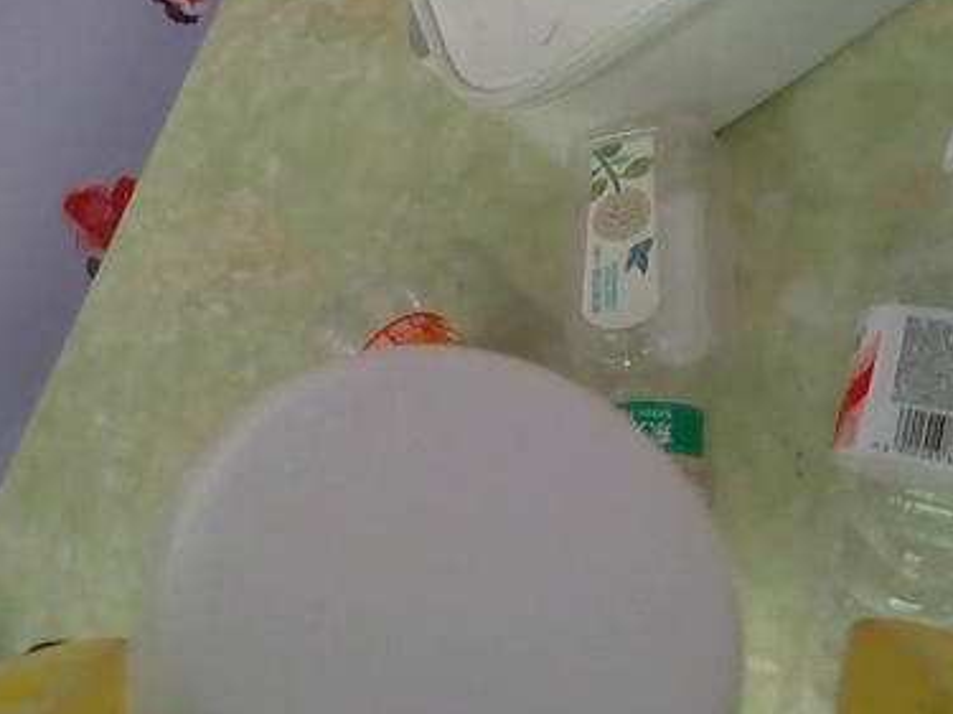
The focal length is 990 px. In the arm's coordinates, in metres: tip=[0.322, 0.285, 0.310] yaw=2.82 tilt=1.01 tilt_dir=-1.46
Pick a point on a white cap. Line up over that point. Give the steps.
White cap: at (443, 608)
Going straight down, the gripper lands at: (493, 679)
Error right in the picture ≈ 0.007 m, ignoring height (the point only appears left of the landing spot because of the viewpoint)
Error up in the picture ≈ 0.003 m
Picture right, in the arm's axes = (cos(yaw), sin(yaw)) = (cos(2.82), sin(2.82)) = (-0.949, 0.316)
Picture up, in the arm's axes = (-sin(yaw), cos(yaw)) = (-0.316, -0.949)
Move = error right × picture right + error up × picture up = 0.007 × (-0.949, 0.316) + 0.003 × (-0.316, -0.949) = (-0.008, -0.001) m
New position = tip + move = (0.322, 0.285) + (-0.008, -0.001) = (0.314, 0.284) m
Length of the move = √((-0.008)² + (-0.001)²) = 0.008 m
Lined up already (within 0.02 m)? 0.008 < 0.02, so yes
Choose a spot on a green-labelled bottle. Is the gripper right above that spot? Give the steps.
Green-labelled bottle: at (646, 265)
Going straight down, the gripper lands at: (493, 679)
Error right in the picture ≈ -0.079 m, ignoring height (the point only appears right of the landing spot because of the viewpoint)
Error up in the picture ≈ 0.160 m
Picture right, in the arm's axes = (cos(yaw), sin(yaw)) = (cos(2.82), sin(2.82)) = (-0.949, 0.316)
Picture up, in the arm's axes = (-sin(yaw), cos(yaw)) = (-0.316, -0.949)
Move = error right × picture right + error up × picture up = -0.079 × (-0.949, 0.316) + 0.160 × (-0.316, -0.949) = (0.024, -0.177) m
New position = tip + move = (0.322, 0.285) + (0.024, -0.177) = (0.346, 0.108) m
Length of the move = √(0.024² + (-0.177)²) = 0.179 m
Lined up (within 0.02 m)? 0.179 ≥ 0.02, so no
